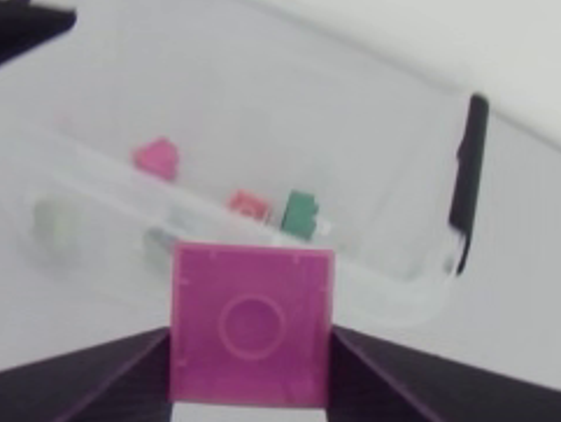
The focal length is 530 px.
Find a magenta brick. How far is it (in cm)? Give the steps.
Position in the image: (257, 325)
Edges: (170, 322), (329, 328)
Size in pixels = √((329 − 170)² + (328 − 322)²) = 159 px
True size ≈ 2.8 cm
Depth = focal length × true size / size in pixels = 530 × 2.8 / 159 = 9.3 cm
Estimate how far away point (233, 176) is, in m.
0.440
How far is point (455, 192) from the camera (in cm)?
22.3
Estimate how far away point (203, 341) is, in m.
0.090
